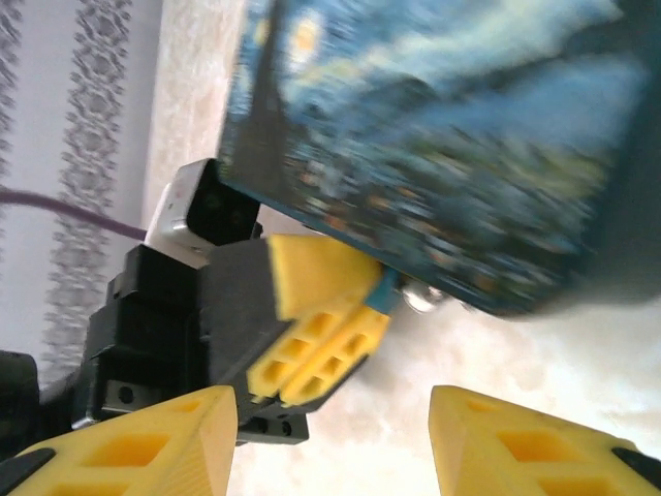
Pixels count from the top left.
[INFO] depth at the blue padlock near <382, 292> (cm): 14.3
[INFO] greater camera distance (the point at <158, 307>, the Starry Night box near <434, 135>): point at <158, 307>
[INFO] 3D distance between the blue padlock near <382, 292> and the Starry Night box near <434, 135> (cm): 6.1
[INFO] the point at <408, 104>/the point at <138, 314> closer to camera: point at <408, 104>
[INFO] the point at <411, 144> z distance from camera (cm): 10.4
